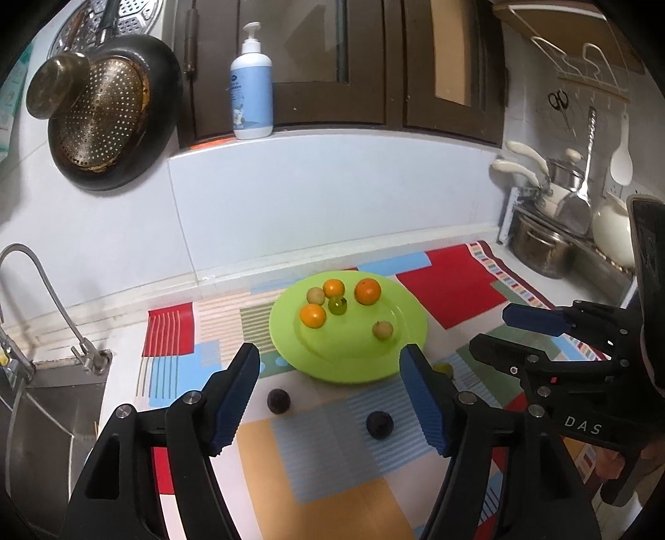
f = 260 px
The camera sees the pump bottle @ 251,96 at a depth of 26 cm.
From the image, the width of the green plate @ 287,332 is estimated at 21 cm.
The green plate @ 287,332 sits 33 cm from the camera.
Relative to the camera, the green fruit @ 338,305 sits at a depth of 36 cm.
